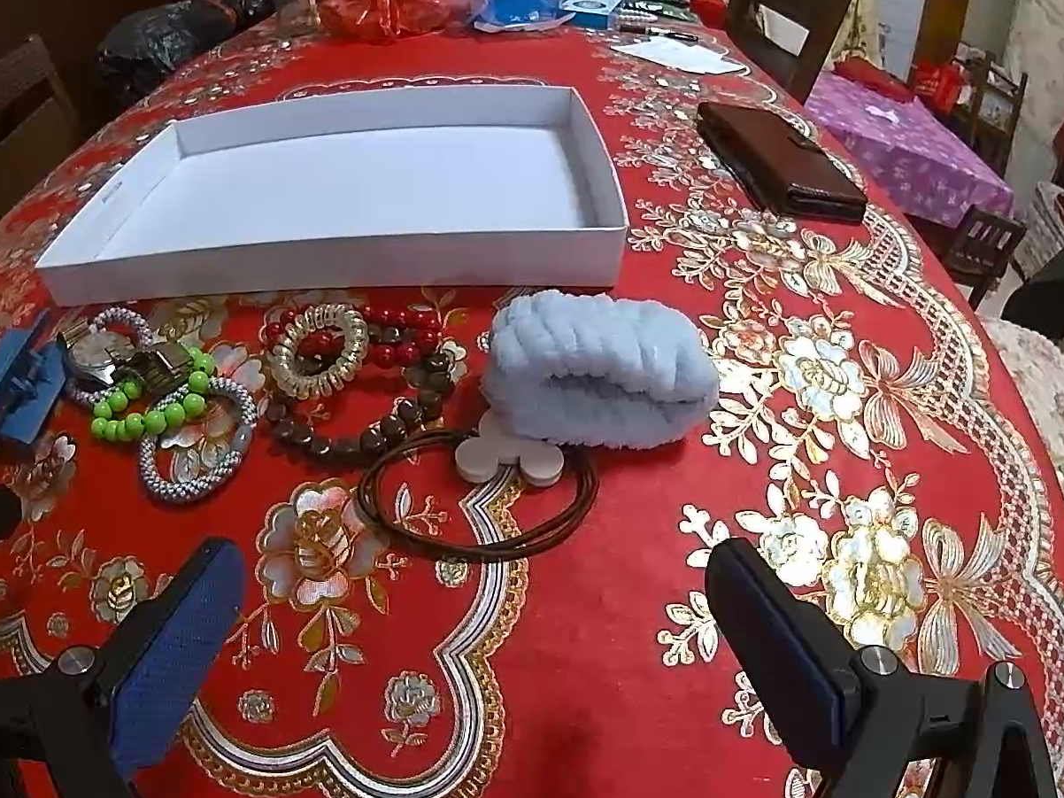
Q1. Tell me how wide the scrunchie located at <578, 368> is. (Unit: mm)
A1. roughly 51 mm

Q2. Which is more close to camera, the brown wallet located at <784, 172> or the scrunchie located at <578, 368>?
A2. the scrunchie

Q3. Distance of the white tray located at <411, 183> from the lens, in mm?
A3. roughly 326 mm

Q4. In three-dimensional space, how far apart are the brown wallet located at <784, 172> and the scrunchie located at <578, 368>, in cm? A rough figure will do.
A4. roughly 27 cm

